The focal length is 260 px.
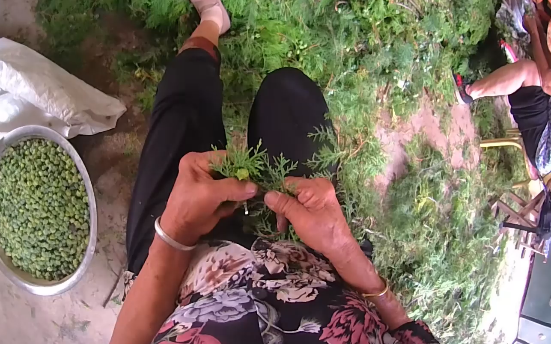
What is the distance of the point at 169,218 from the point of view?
0.27m

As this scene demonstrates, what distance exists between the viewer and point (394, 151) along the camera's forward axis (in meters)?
0.85

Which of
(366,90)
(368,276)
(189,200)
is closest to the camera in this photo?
(189,200)

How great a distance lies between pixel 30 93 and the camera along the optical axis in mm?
410

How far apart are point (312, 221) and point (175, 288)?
0.580ft

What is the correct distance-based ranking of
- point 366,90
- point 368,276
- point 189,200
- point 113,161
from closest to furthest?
point 189,200, point 368,276, point 113,161, point 366,90

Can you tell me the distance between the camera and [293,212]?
0.28 metres

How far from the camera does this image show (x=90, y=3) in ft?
1.96

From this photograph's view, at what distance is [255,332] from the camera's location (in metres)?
0.19

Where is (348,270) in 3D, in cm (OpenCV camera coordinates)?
(9.0, 11.5, 29.1)

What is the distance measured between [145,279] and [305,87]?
373 mm

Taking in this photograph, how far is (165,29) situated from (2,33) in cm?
77.1

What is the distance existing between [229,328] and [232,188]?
14.4cm

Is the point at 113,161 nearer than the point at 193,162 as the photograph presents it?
No

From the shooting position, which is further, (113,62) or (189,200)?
(113,62)

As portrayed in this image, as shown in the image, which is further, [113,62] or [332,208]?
[113,62]

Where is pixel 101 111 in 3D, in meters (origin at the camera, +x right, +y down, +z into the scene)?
(-0.471, -0.169, 0.594)

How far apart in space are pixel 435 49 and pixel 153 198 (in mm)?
1009

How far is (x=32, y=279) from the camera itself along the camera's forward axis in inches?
17.54

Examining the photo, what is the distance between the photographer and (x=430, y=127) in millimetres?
902

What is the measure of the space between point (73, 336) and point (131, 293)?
2.377 feet

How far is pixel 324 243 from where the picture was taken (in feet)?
0.90

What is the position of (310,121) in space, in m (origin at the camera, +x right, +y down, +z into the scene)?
(0.057, -0.078, 0.410)
